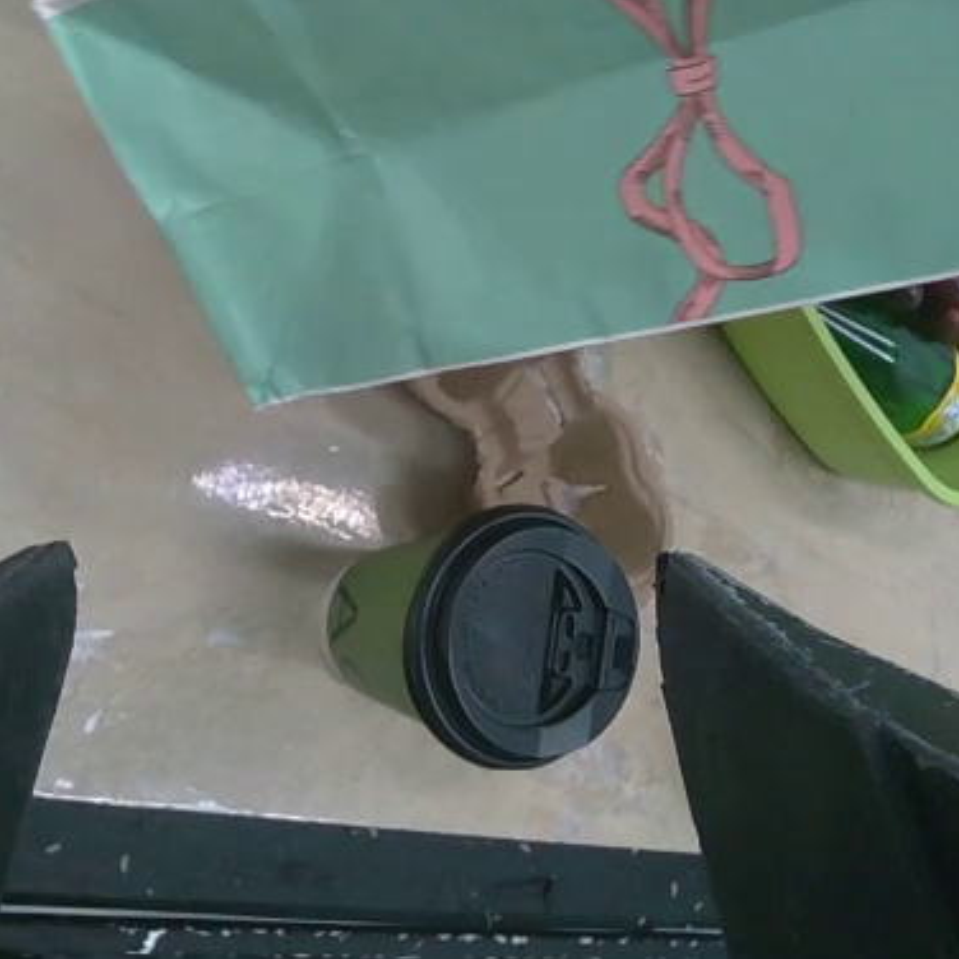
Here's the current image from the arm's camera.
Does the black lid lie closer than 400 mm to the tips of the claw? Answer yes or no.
Yes.
